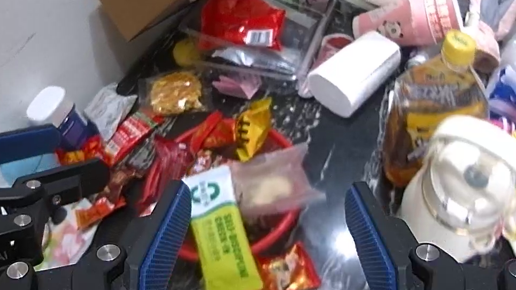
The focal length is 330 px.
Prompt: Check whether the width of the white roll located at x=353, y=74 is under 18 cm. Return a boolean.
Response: True

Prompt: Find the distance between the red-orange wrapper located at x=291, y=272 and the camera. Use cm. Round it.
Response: 30 cm.

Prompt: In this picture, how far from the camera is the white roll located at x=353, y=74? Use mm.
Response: 434 mm.

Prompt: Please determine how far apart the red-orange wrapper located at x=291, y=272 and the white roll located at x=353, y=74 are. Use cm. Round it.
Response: 26 cm.

